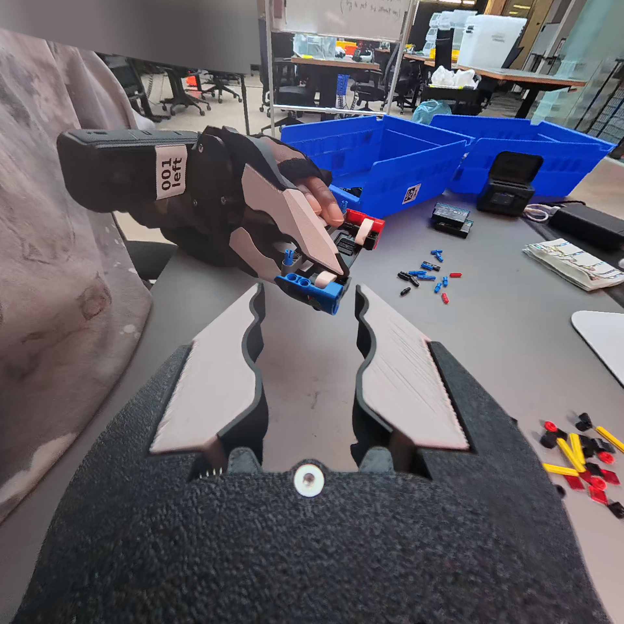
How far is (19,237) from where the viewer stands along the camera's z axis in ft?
0.540

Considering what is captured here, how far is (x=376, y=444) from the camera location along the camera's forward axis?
0.072m

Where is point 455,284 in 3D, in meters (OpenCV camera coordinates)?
(0.188, -0.036, 0.342)

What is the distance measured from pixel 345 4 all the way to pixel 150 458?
262.0cm

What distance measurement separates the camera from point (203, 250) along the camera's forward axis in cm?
34.3

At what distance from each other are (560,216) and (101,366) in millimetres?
692

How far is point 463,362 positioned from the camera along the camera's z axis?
25.7 cm

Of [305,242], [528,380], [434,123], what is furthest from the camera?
[434,123]

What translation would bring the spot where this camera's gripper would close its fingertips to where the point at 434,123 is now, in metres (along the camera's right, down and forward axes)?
(0.292, -0.436, 0.471)

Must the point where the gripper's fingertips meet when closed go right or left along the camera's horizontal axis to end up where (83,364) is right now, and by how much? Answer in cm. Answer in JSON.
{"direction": "left", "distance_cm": 17.7}

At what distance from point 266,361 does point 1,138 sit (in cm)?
22.9

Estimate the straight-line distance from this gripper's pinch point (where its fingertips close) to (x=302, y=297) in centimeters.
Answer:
0.9

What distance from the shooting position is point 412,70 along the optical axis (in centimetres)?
439.8

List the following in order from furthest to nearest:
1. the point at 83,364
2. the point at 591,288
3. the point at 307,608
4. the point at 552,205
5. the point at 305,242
the point at 552,205 → the point at 591,288 → the point at 83,364 → the point at 305,242 → the point at 307,608

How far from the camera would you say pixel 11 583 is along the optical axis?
0.141m

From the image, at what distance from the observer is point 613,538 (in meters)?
0.168

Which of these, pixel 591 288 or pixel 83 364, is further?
pixel 591 288

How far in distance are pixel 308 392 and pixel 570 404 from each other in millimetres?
233

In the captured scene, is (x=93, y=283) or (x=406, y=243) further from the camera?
(x=406, y=243)

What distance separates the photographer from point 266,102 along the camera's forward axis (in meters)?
3.230

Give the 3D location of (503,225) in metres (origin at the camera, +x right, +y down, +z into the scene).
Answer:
(0.341, -0.153, 0.465)

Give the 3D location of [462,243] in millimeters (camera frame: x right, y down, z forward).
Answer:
(239, -108, 415)

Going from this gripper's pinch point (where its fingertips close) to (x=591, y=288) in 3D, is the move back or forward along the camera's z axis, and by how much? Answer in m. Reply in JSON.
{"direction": "forward", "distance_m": 0.185}

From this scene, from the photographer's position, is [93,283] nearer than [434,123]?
Yes

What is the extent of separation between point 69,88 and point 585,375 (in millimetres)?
560

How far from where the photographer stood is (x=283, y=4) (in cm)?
169.2

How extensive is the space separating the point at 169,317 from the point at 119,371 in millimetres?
72
